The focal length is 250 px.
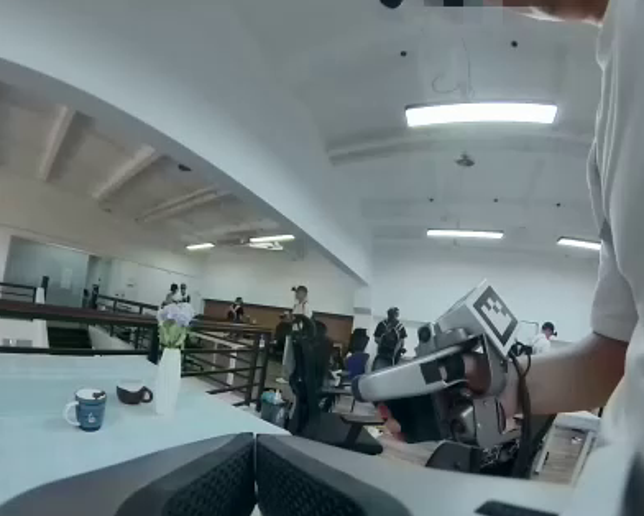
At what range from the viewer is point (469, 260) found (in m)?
4.776

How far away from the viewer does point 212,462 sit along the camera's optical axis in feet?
0.207

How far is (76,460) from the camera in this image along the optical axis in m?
0.220

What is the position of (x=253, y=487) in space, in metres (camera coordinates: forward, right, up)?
(0.077, -0.025, -0.100)

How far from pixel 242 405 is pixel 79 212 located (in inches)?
228.86

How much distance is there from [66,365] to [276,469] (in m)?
1.205

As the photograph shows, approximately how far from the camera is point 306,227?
119.36 inches

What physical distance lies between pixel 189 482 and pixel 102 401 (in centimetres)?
62.5

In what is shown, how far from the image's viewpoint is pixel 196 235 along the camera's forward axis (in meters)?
5.845

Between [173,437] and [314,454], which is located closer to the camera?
[314,454]

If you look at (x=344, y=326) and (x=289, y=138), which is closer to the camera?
(x=289, y=138)

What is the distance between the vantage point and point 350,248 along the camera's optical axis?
173.06 inches

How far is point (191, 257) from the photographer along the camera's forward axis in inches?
224.36

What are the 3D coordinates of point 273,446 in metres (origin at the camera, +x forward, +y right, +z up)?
(0.082, -0.016, -0.077)

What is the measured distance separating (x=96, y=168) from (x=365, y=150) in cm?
487.2

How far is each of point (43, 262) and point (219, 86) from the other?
5776 mm

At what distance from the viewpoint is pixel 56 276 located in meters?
3.725

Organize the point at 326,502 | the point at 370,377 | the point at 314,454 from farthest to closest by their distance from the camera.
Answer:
the point at 370,377 → the point at 314,454 → the point at 326,502

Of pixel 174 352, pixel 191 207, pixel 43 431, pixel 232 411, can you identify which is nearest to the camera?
pixel 43 431

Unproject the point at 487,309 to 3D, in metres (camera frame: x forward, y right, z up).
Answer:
(0.238, 0.168, -0.044)

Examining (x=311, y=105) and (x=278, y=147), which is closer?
(x=278, y=147)

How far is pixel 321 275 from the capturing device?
19.029 ft

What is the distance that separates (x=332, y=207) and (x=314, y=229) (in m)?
0.708
